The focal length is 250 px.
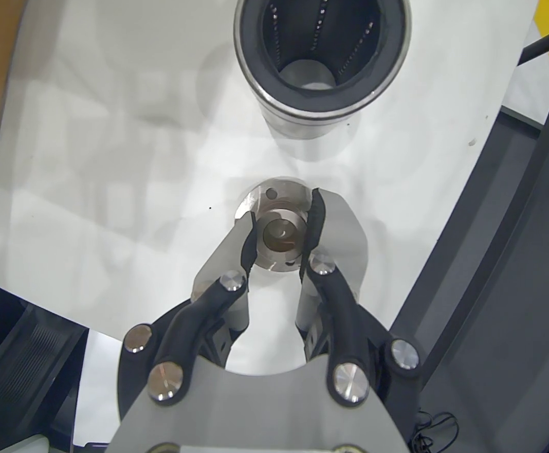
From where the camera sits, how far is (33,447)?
0.44 metres

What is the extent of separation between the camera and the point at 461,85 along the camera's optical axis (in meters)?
0.12

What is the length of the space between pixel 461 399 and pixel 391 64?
55.4 centimetres

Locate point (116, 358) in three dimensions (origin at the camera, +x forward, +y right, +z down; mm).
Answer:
(455, -299, 249)

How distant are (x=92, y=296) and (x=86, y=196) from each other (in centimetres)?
7.4

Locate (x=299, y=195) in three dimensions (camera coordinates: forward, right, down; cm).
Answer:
(12.2, 1.1, -1.5)

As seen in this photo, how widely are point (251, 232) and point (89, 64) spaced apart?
5.67 inches

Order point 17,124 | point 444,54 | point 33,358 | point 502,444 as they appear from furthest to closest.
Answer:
point 33,358 > point 502,444 > point 17,124 > point 444,54

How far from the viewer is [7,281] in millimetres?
179

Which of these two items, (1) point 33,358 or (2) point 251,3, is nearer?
(2) point 251,3

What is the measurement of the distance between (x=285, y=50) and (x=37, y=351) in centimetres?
75.7

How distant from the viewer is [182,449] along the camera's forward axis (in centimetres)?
4.9

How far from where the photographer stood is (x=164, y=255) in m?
0.16

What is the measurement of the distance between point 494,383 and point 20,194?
653 mm

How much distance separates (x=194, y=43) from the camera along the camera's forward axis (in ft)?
0.42

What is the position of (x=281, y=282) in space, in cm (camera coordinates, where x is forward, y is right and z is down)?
(16.1, 0.3, 3.6)

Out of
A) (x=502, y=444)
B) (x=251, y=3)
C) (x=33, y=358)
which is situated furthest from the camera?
(x=33, y=358)

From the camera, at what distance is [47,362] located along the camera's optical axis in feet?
1.67

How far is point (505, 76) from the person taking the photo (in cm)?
12.1

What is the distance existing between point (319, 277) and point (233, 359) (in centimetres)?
12.9

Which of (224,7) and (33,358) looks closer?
(224,7)

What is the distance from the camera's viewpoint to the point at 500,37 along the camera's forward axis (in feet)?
0.38
